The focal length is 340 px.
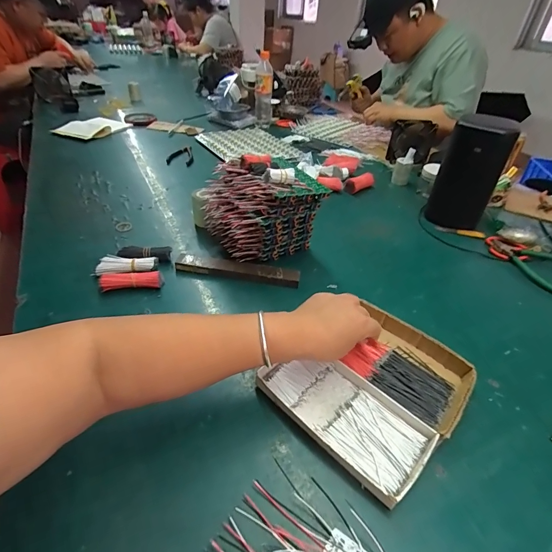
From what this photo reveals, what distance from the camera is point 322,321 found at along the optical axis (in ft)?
1.214

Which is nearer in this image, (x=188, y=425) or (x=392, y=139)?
(x=188, y=425)

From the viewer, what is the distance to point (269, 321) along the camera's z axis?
0.357 m

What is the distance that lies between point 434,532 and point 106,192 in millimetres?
821

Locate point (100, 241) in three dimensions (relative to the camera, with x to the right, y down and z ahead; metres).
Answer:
(-0.321, -0.064, 0.627)

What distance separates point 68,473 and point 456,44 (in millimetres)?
1358

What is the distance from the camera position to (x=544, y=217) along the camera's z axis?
2.577 feet

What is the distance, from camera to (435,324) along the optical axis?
50.7 cm

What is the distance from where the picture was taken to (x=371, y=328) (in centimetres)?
38.3

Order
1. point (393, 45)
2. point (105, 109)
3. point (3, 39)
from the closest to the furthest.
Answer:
1. point (393, 45)
2. point (105, 109)
3. point (3, 39)

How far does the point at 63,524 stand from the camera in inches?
11.37

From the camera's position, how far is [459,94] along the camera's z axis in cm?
108.5

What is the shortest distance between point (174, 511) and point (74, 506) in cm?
8.7

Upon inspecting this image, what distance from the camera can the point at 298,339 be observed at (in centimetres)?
35.6

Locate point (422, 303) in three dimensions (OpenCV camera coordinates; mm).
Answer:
(232, 44, 541)

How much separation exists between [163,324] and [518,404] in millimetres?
421

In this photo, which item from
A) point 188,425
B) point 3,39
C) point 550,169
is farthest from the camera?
point 550,169

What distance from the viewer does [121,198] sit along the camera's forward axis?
757 millimetres

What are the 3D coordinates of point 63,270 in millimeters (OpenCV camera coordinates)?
(-349, -9, 560)

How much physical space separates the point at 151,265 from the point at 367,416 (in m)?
0.388

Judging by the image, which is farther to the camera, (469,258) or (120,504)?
(469,258)

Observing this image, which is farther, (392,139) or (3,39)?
(3,39)

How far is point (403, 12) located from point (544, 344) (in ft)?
3.441
